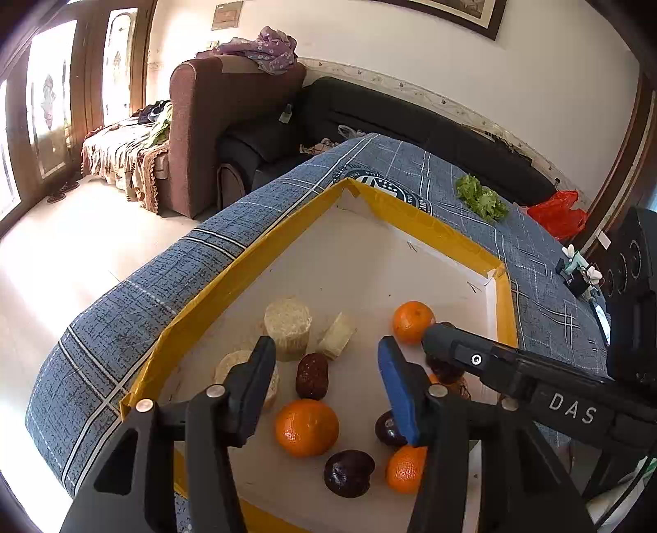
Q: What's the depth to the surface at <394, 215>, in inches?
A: 11.6 inches.
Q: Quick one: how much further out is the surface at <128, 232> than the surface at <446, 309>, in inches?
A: 35.8 inches.
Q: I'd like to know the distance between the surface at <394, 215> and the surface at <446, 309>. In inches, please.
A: 5.1 inches.
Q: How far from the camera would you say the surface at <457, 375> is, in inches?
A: 5.4 inches.
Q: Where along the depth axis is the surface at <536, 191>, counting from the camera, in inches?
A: 44.2 inches.
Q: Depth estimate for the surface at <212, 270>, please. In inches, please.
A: 7.5 inches.
